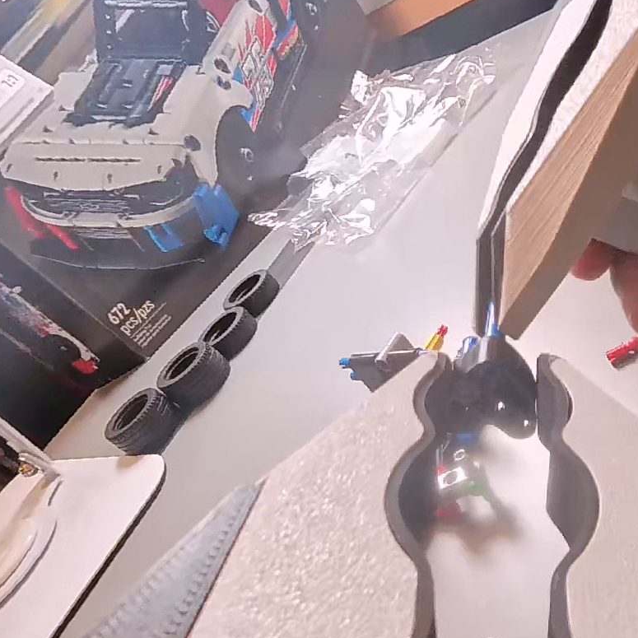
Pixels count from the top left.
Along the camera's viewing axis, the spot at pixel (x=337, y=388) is 37 cm out.
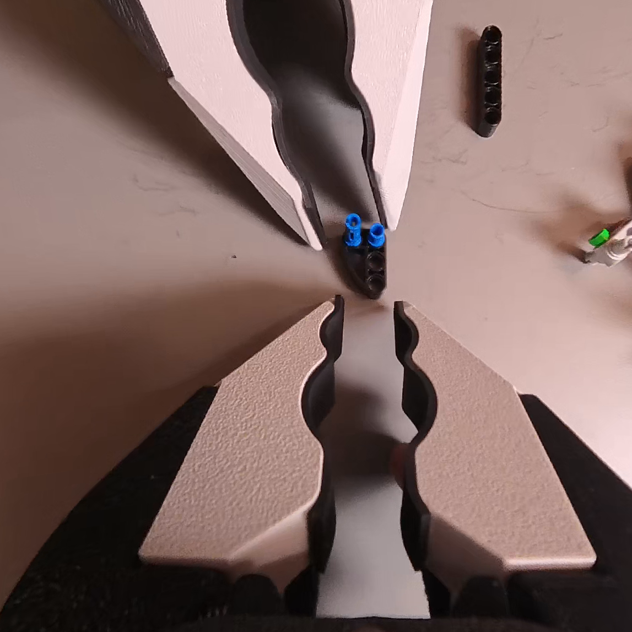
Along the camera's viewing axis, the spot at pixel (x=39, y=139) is 18 cm out.
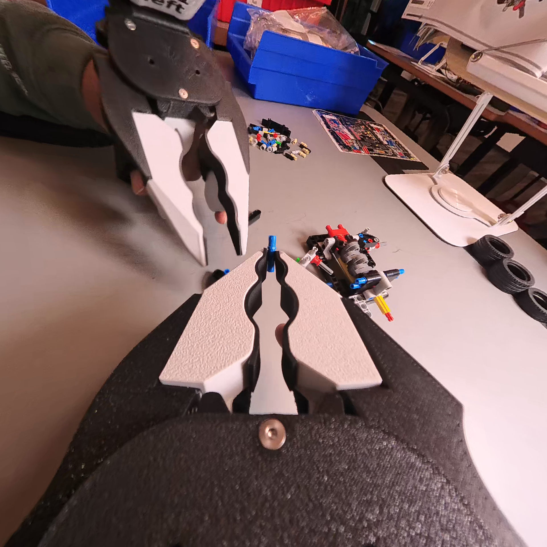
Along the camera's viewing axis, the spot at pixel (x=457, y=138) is 38 cm out.
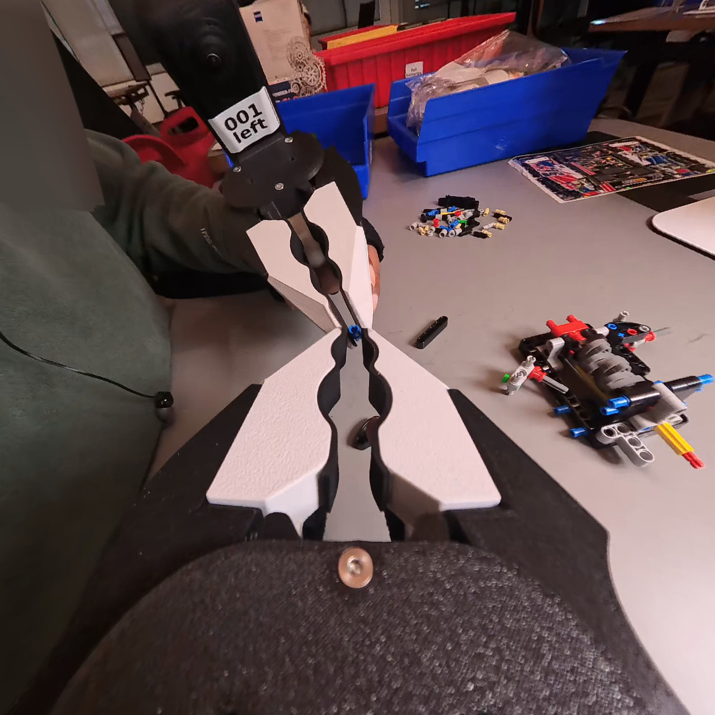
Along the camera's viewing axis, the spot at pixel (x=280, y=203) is 20 cm out.
